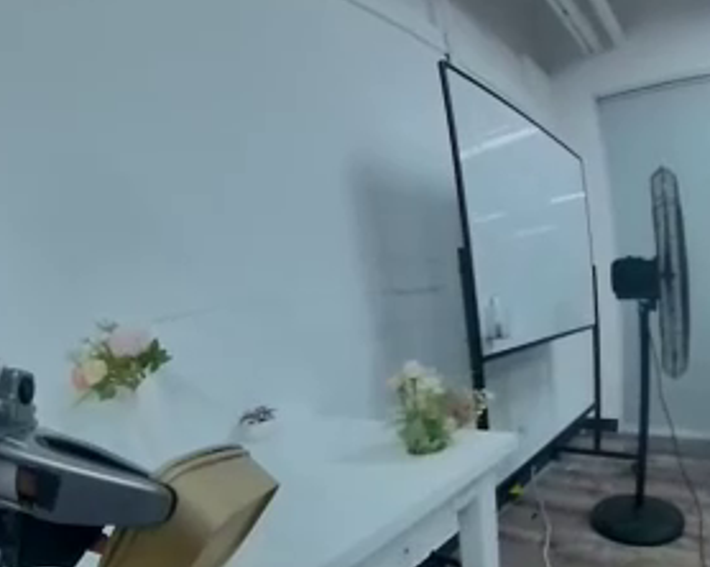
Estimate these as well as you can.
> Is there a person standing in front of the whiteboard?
No, nobody is there.
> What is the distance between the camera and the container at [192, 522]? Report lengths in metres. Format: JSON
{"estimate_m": 0.20}
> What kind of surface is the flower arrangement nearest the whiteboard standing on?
A white table
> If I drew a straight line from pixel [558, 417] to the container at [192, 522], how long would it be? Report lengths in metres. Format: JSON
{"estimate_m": 2.40}
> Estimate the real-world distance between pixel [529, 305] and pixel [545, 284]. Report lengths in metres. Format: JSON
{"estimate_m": 0.18}
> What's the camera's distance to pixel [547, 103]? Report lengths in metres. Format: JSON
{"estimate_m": 2.56}
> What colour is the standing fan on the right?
The standing fan is black.
